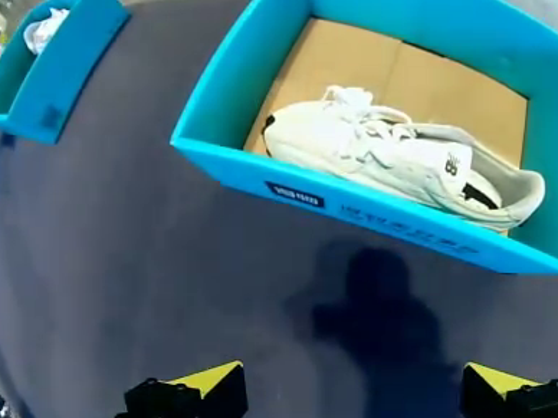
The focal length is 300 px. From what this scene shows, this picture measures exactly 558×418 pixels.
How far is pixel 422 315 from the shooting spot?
12.04 inches

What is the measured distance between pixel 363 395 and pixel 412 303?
0.13 metres

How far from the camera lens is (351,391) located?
0.30m

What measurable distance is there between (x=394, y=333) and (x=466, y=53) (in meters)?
0.40

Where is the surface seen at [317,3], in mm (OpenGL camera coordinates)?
(32, 303, -368)

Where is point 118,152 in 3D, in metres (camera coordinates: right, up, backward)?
(-0.254, 0.094, -0.422)

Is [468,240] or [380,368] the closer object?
[468,240]

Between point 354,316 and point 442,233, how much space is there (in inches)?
6.05

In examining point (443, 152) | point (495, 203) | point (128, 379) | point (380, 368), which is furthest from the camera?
point (128, 379)

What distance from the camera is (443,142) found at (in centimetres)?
24.4

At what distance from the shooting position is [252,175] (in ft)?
0.87

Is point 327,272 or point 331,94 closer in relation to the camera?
point 331,94

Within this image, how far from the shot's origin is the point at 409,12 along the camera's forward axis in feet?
1.03

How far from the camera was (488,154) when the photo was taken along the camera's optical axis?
0.24 m

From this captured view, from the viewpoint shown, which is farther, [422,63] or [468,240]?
[422,63]

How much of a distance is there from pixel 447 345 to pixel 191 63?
1.767 ft

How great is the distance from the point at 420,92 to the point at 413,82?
0.059ft

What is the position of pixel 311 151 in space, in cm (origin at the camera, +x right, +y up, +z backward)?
(2.9, 5.6, -28.8)

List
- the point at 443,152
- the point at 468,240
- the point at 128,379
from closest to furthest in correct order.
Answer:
the point at 468,240 < the point at 443,152 < the point at 128,379

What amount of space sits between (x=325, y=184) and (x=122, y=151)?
355 millimetres

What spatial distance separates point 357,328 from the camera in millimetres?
317

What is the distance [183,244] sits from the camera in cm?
37.3

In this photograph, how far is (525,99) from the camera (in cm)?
32.5
